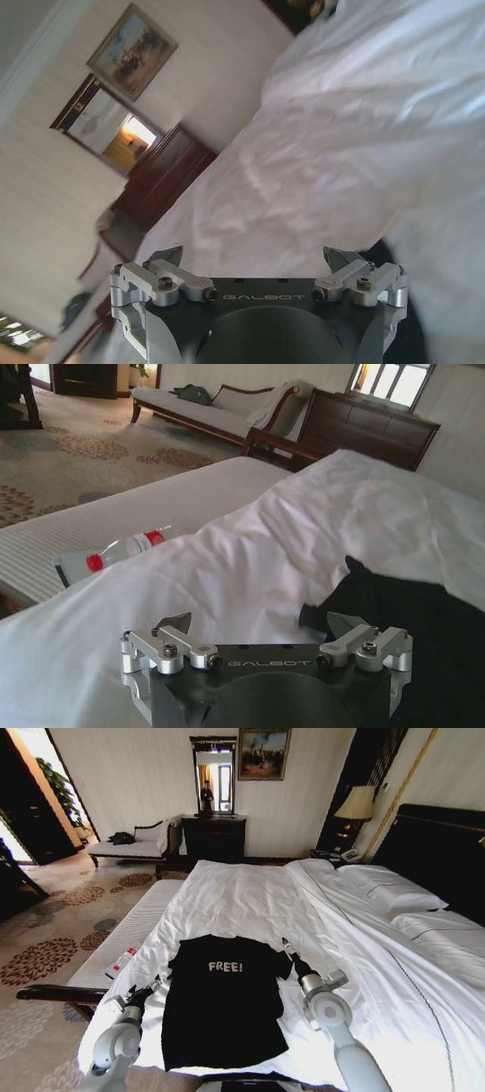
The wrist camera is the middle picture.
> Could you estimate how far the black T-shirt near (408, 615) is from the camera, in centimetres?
Roughly 39.7 cm from the viewpoint.
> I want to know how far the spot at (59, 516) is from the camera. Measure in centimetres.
72.8 cm.
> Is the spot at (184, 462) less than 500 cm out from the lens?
yep
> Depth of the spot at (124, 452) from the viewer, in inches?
It's about 98.1 in away.
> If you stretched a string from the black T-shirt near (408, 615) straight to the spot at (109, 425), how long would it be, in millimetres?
They're about 3384 mm apart.
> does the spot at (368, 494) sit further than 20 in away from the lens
yep
